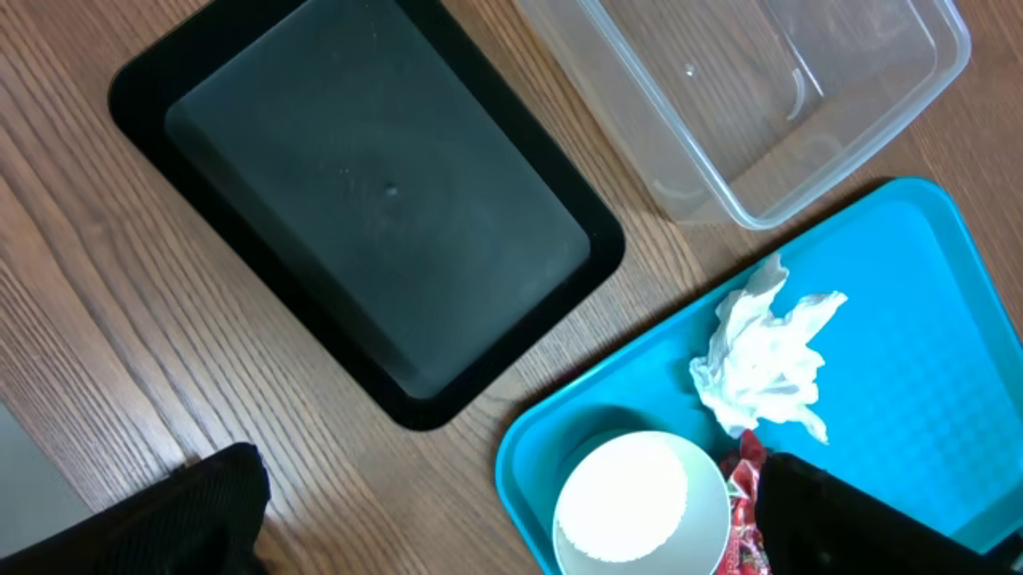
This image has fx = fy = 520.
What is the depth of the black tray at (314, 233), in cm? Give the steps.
Real span ≈ 20.5 cm
Edges: (257, 272), (486, 61)
Apparent span = √((486 - 257)² + (272 - 61)²) = 311 px
Distance from the camera = focal length × real span / apparent span = 520 × 20.5 / 311 = 34.3 cm
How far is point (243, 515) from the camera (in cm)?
8.8
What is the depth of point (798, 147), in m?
0.36
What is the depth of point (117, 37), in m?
0.32
